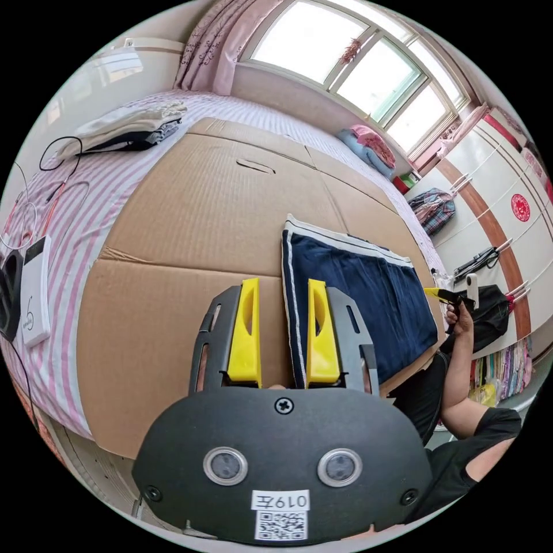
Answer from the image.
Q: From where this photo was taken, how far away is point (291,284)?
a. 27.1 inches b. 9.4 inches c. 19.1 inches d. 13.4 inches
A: d
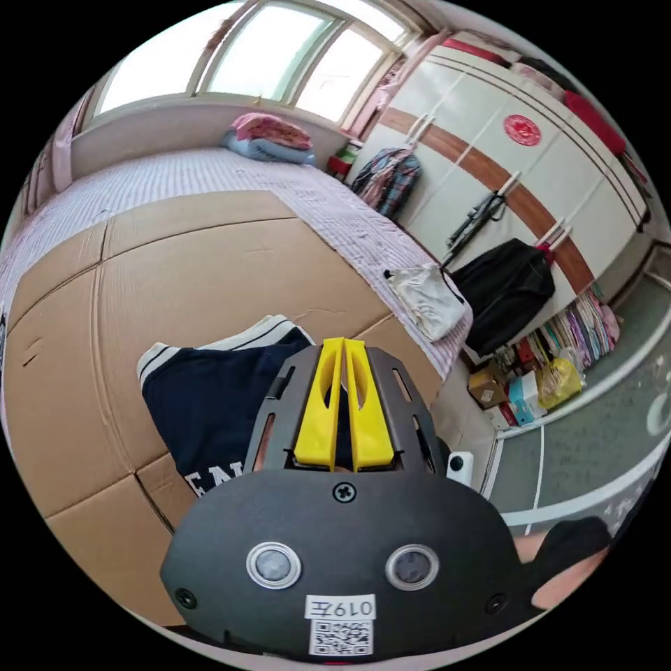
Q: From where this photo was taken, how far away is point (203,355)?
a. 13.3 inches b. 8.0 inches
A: a
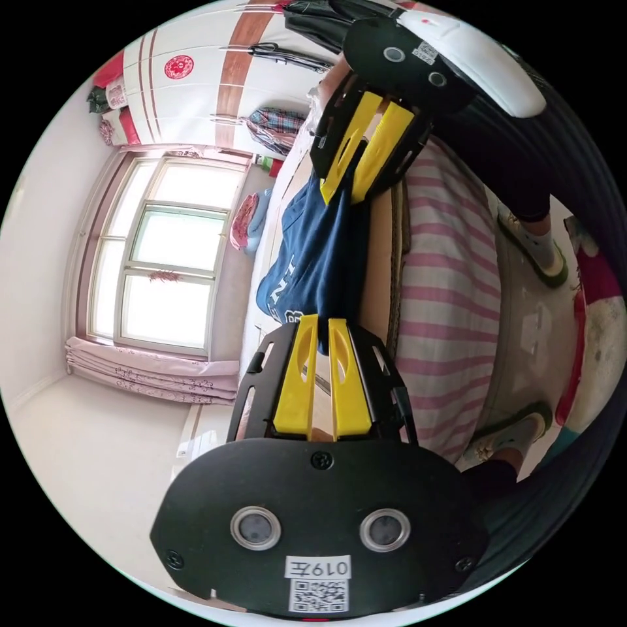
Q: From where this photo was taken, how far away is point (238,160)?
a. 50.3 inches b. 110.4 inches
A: b
